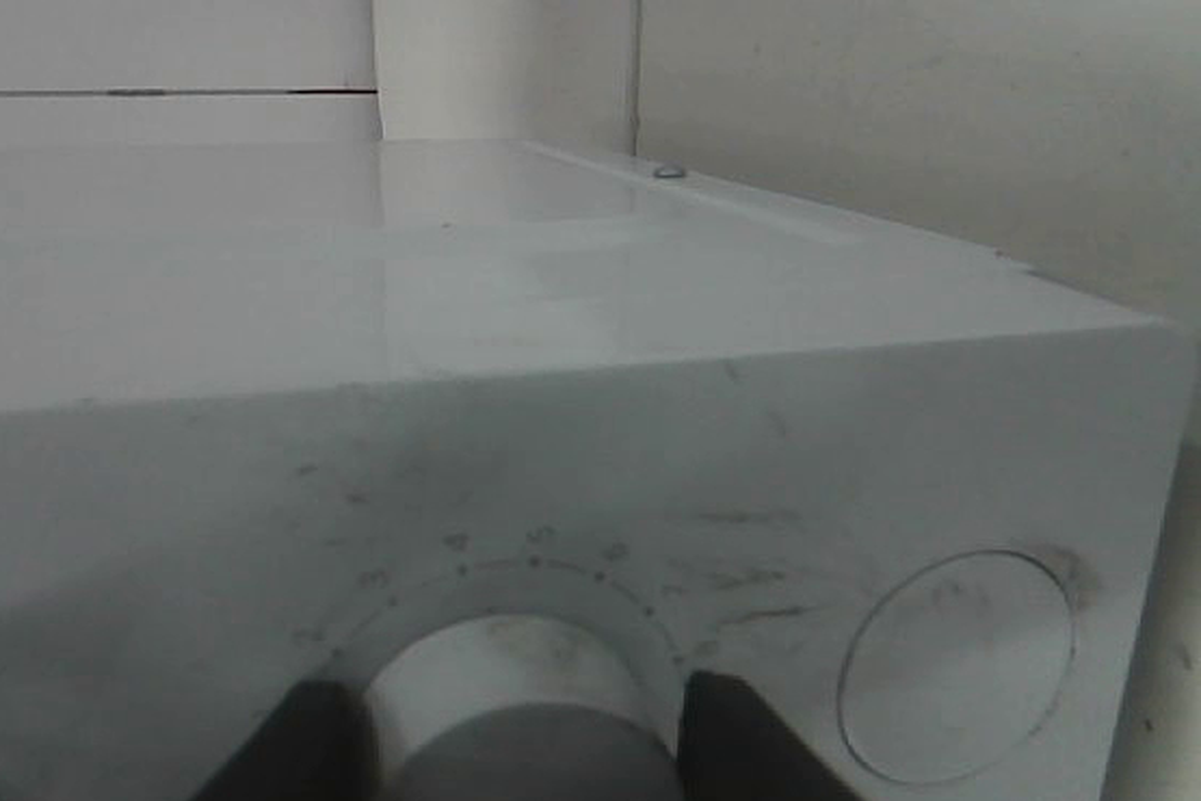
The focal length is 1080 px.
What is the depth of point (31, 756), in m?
0.117
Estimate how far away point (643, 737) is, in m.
0.113
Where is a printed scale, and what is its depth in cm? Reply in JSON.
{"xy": [531, 544], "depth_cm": 12.3}
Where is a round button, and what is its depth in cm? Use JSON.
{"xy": [957, 665], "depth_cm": 14.5}
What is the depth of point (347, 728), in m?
0.119
